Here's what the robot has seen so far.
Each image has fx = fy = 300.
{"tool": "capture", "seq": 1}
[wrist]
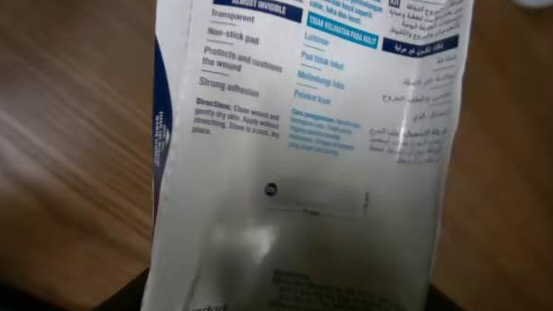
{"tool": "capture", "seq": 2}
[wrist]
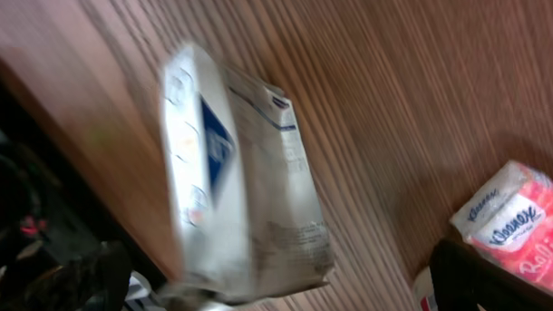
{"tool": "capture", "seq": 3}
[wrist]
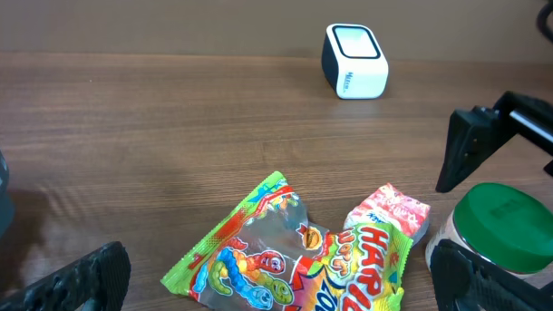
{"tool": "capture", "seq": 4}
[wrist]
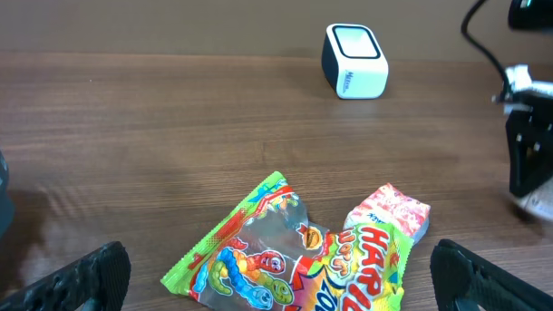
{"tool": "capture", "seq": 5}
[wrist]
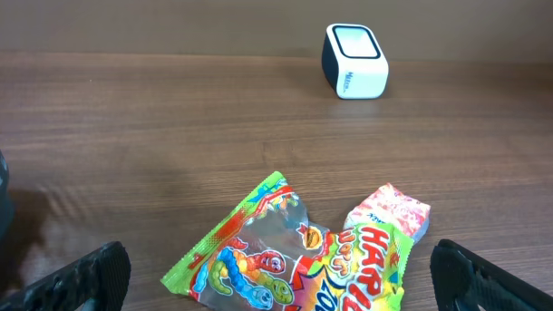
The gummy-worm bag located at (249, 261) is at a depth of 0.208 m.
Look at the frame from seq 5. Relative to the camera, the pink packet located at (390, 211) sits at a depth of 0.274 m.
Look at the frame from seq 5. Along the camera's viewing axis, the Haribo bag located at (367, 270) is 0.201 m out.
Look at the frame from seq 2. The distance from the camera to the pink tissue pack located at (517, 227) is 0.164 m.
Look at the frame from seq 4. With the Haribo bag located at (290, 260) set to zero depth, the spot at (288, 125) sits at 0.219 m.
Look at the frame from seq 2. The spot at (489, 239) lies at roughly 0.173 m from the camera.
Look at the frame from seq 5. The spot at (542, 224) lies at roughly 0.318 m from the camera.
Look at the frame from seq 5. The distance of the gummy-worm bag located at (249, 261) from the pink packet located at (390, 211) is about 0.144 m.
